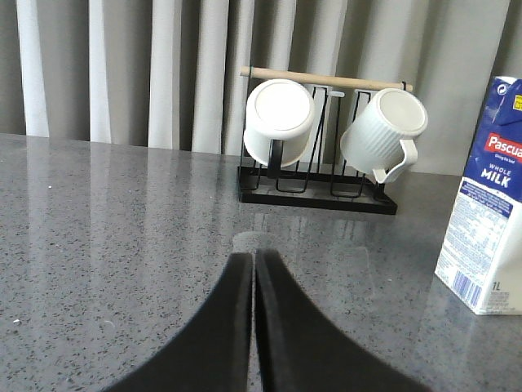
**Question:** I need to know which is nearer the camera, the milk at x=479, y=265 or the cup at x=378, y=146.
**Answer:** Looking at the milk at x=479, y=265 and the cup at x=378, y=146, the camera sits closer to the milk.

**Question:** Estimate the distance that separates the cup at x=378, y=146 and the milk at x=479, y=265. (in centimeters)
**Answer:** Taking depth into account, the cup at x=378, y=146 and the milk at x=479, y=265 are 20.2 centimetres apart.

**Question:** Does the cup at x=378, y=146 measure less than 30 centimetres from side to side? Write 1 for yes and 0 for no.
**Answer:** 1

